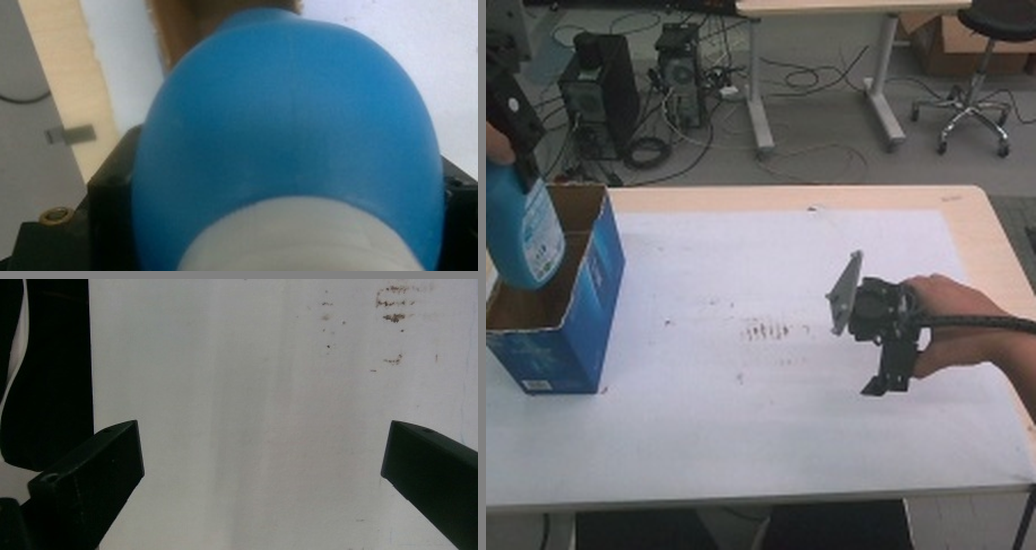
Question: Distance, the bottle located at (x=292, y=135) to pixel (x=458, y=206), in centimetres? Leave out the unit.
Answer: 4.1

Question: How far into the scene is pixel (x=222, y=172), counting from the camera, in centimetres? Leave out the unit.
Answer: 6.5

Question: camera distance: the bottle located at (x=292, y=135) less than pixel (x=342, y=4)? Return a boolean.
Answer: True

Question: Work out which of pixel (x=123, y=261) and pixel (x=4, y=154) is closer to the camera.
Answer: pixel (x=123, y=261)

